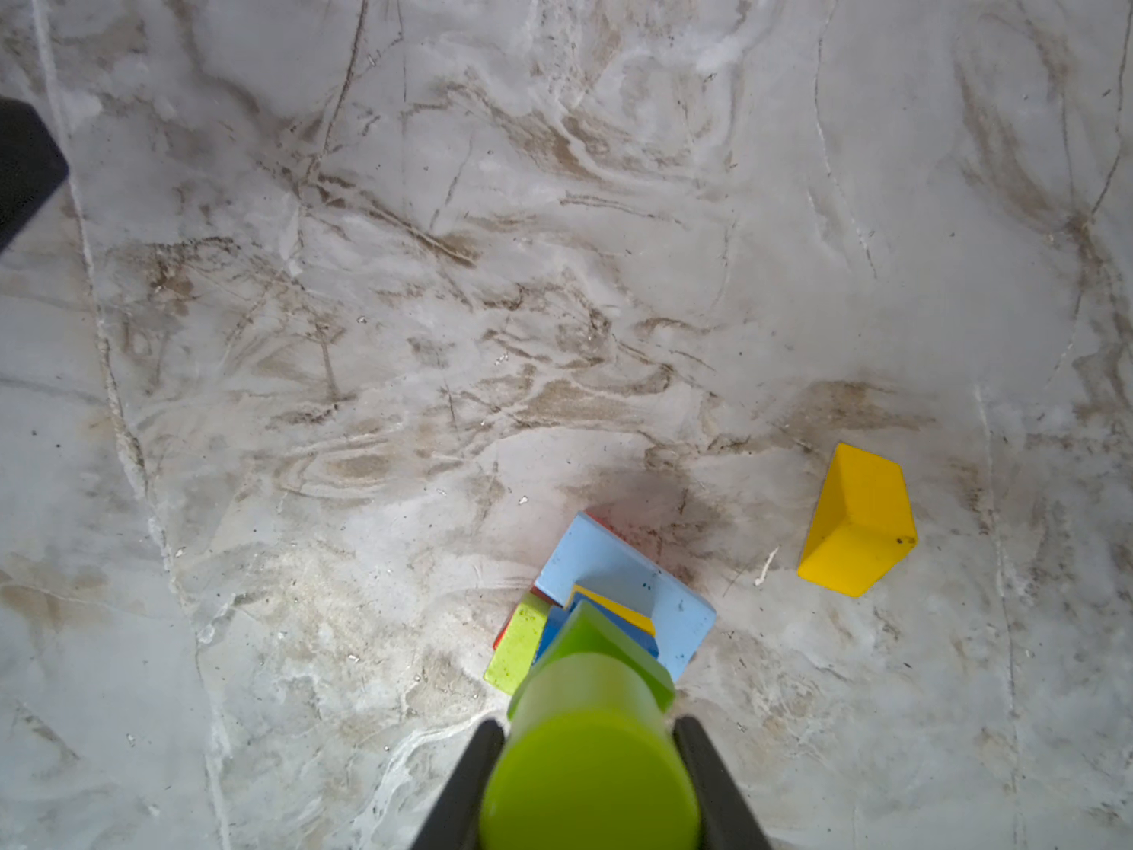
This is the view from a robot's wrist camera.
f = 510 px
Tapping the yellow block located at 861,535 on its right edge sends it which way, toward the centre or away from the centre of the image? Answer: toward the centre
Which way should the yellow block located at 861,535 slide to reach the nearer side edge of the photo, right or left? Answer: right
